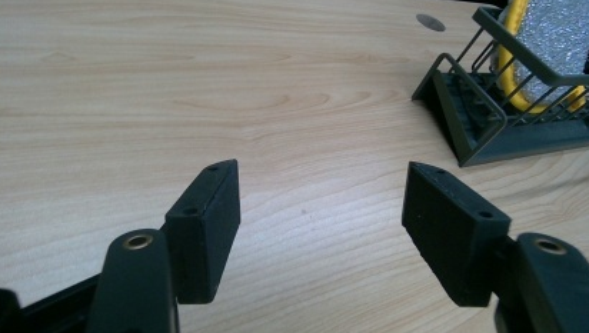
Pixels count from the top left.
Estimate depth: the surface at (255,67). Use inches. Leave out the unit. 11.8
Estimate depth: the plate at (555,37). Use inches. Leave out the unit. 10.2
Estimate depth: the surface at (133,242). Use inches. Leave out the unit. 2.7
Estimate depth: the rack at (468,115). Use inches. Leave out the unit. 11.6
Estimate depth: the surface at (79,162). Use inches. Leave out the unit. 7.7
